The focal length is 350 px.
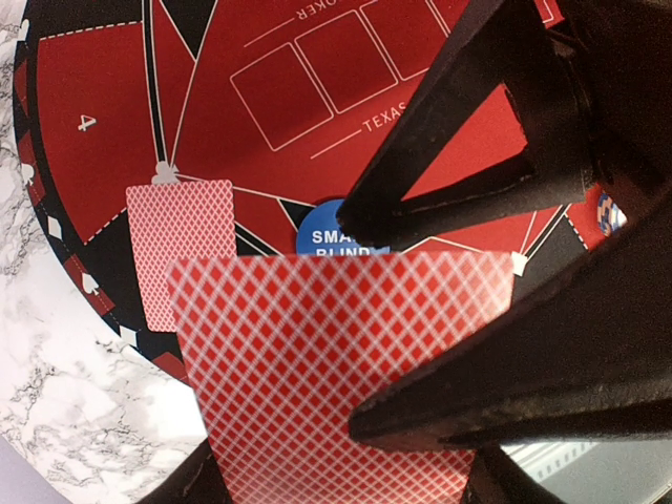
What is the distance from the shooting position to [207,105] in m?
0.159

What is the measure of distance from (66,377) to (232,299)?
257 mm

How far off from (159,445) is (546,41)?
0.324 metres

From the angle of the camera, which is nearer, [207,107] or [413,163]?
[413,163]

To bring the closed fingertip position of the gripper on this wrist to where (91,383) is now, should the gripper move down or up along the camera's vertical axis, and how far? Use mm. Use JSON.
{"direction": "down", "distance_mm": 40}

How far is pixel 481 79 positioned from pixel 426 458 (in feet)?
0.286

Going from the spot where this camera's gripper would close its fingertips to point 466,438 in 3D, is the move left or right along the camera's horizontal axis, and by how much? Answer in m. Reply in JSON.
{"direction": "right", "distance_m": 0.018}

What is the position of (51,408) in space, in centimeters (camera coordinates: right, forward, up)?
(-25.2, 21.7, -13.0)

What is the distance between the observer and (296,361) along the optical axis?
6.4 cm

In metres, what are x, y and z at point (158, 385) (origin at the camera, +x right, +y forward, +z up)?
(-0.127, 0.211, -0.087)

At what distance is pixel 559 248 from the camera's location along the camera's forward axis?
0.196m

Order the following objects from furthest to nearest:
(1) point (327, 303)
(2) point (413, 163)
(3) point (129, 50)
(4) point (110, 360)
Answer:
(4) point (110, 360) > (3) point (129, 50) > (2) point (413, 163) > (1) point (327, 303)

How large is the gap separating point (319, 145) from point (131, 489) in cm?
34.8

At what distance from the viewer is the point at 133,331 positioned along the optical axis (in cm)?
19.5

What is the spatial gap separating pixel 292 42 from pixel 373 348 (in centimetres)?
15.6

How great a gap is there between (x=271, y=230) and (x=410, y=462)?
0.450 ft

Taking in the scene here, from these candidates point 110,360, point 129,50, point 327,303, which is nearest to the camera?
point 327,303

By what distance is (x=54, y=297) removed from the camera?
18.7 cm

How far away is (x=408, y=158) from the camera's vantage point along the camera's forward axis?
0.270 ft

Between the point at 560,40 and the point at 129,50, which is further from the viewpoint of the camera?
the point at 129,50

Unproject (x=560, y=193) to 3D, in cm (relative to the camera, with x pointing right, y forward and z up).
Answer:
(6.6, 9.2, 2.0)

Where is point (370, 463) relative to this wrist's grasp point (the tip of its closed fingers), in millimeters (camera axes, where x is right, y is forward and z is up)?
(5, -21, 6)

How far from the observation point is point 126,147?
162 mm

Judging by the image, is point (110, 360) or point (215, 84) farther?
point (110, 360)

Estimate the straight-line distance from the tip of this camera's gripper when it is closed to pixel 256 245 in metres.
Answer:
0.119

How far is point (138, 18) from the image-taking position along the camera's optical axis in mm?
140

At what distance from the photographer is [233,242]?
18.2cm
